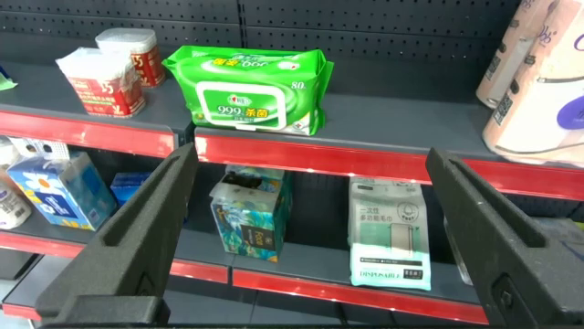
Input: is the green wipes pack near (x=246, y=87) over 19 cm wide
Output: no
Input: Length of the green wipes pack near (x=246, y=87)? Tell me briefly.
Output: Maybe 18.3 cm.
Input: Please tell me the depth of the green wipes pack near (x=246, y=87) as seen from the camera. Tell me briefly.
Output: Roughly 36.0 cm from the viewpoint.
